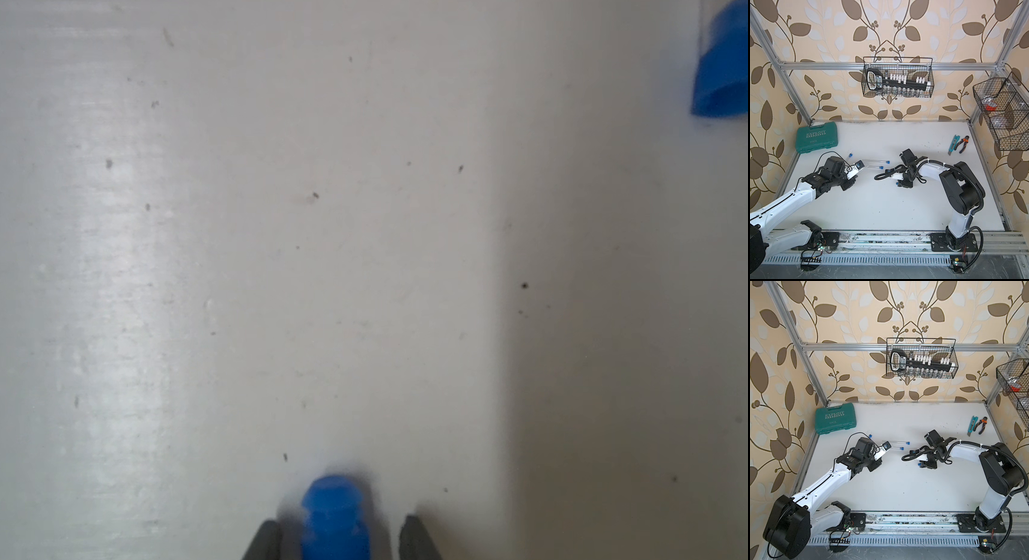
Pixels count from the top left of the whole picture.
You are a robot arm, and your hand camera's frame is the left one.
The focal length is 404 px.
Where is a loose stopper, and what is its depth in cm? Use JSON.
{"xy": [336, 543], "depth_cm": 8.8}
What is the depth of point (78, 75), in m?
0.093
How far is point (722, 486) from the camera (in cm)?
10.1
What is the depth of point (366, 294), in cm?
9.7
